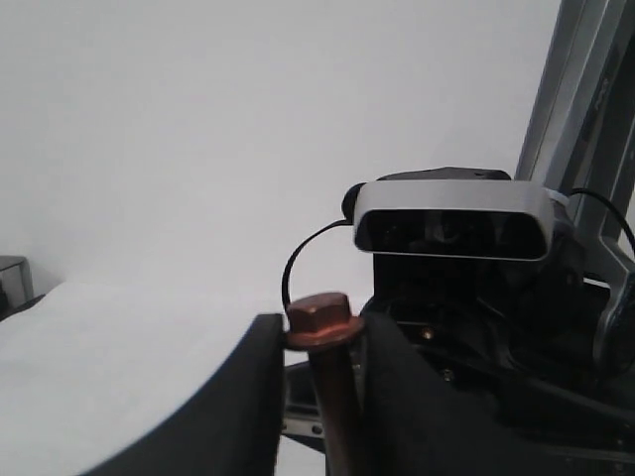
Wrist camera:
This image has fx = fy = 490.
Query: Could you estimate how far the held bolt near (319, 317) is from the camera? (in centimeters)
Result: I'd say 10.8 cm.
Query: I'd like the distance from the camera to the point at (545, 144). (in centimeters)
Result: Approximately 32.2 cm.
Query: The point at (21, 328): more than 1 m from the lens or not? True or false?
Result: False
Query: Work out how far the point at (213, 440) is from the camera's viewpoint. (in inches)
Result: 2.7 in from the camera.
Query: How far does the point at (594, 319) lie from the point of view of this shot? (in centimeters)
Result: About 31.6 cm from the camera.
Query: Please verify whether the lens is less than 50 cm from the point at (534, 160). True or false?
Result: True
